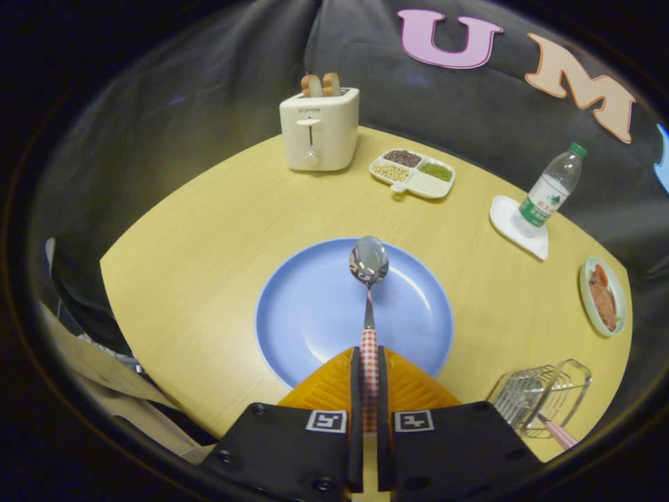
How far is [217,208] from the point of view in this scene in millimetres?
389

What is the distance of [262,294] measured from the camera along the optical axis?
0.766 ft

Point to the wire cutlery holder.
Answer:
(540, 397)

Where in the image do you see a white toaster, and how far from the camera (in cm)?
(319, 129), 34.5 cm

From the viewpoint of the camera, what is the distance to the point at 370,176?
0.430 metres

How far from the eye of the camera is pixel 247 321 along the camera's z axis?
0.254 meters

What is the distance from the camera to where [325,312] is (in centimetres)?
24.8

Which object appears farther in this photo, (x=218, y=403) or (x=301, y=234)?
(x=301, y=234)

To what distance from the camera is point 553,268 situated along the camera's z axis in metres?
0.272

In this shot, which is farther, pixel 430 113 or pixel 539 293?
pixel 430 113

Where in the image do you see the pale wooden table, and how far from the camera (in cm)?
(201, 237), 34.5 cm

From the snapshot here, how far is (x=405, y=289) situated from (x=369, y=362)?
0.510 ft

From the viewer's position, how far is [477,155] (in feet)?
1.680

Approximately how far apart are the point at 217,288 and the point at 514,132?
0.760 metres

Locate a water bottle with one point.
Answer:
(549,192)

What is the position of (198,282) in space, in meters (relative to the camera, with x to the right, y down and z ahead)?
(-0.204, 0.048, 0.292)

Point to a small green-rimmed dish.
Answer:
(603, 296)

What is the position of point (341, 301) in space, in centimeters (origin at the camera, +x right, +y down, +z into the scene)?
(0.7, 6.6, 25.6)

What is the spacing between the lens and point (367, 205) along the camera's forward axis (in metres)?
0.377

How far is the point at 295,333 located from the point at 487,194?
0.478m

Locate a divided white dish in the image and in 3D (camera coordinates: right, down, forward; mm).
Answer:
(412,174), at (150, -176, 411)

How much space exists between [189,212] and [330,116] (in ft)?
1.093

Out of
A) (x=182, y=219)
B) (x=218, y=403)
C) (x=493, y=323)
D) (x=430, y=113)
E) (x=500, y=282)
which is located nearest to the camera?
(x=218, y=403)
